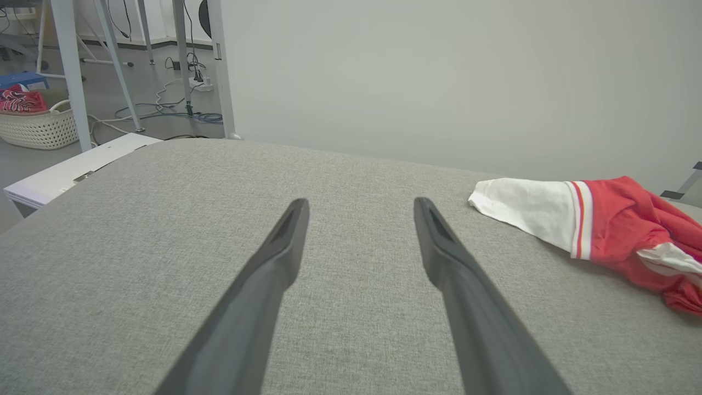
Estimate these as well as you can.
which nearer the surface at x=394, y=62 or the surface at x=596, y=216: the surface at x=596, y=216
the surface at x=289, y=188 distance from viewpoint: 12.6 in
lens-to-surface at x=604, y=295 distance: 9.3 in
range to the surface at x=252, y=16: 20.9 in
